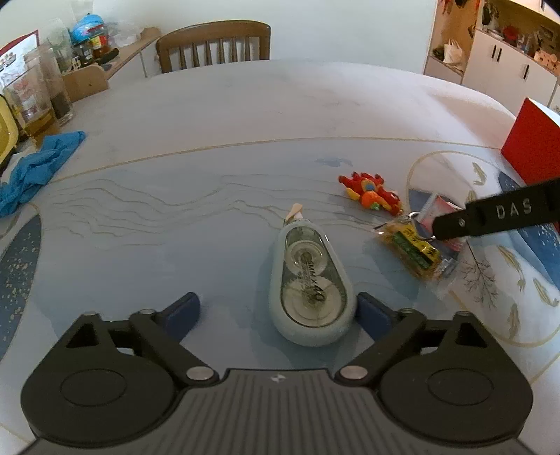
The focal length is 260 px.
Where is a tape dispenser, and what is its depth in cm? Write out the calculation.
Pixel: (308, 283)
Edge pixels: (267, 297), (339, 261)
Span in pixels = √((339 - 267)² + (297 - 261)²) = 80 px
True span ≈ 4.7 cm
Distance from the camera = focal length × true span / span in pixels = 260 × 4.7 / 80 = 15.3 cm
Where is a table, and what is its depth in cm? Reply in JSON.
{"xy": [245, 115], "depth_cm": 28.9}
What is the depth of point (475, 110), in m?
0.369
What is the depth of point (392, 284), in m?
0.162
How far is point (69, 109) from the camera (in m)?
0.323
